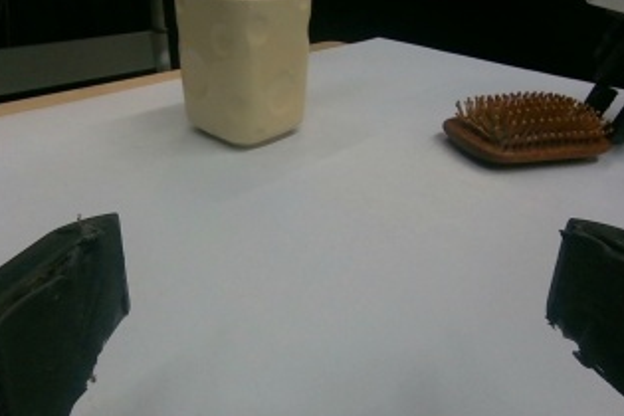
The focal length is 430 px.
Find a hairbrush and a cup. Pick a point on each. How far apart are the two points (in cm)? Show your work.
Hairbrush: at (525, 127), depth: about 33.2 cm
Cup: at (244, 64), depth: about 30.1 cm
Gap in the image plane: about 21.7 cm
Depth gap = 33.2 - 30.1 = 3.1 cm
Total distance = sqrt(gap in the image plane^2 + depth gap^2) = sqrt(21.7^2 + 3.1^2) = 21.9 cm
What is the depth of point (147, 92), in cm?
45.0
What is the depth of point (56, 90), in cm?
163.3
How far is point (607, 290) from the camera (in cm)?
7.3
